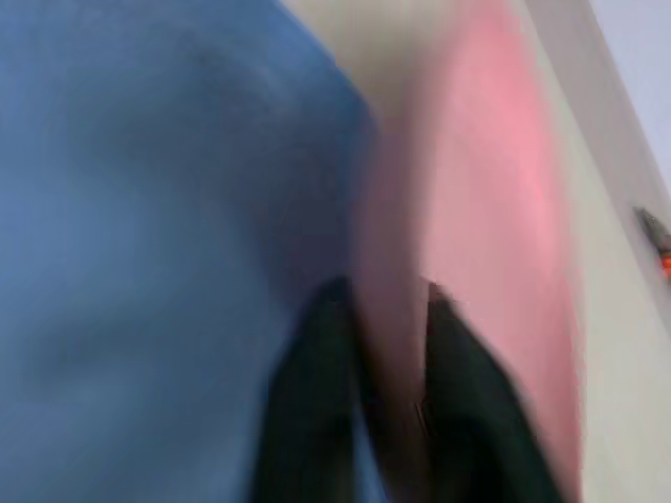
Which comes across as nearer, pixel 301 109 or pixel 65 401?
pixel 65 401

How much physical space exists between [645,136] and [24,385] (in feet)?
1.984

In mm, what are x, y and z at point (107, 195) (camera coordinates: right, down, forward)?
(-56, -14, 101)

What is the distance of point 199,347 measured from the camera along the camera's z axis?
0.108m

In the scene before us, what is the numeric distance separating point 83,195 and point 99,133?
17 mm

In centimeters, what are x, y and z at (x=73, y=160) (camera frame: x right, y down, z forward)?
(-6.2, -2.2, 9.7)

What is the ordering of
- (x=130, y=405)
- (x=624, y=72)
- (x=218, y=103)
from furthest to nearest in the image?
(x=624, y=72) > (x=218, y=103) > (x=130, y=405)

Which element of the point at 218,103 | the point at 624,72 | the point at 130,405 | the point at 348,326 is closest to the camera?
the point at 348,326

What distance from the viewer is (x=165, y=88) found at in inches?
4.54

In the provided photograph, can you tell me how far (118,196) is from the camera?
10.2cm

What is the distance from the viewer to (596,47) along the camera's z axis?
46.2cm

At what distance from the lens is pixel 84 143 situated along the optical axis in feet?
0.326

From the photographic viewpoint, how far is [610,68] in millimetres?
469

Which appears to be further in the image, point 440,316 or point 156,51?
point 156,51

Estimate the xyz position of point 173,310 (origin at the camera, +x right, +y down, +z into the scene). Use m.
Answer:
(-0.042, 0.015, 0.106)

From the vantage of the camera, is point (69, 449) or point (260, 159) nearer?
point (69, 449)

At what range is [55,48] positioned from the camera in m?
0.099

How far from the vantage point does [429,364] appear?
6.7cm

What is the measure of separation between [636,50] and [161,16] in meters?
0.528

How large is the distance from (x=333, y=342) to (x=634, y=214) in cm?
47.2

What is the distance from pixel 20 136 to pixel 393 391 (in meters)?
0.097

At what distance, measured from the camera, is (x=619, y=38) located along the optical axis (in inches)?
17.77
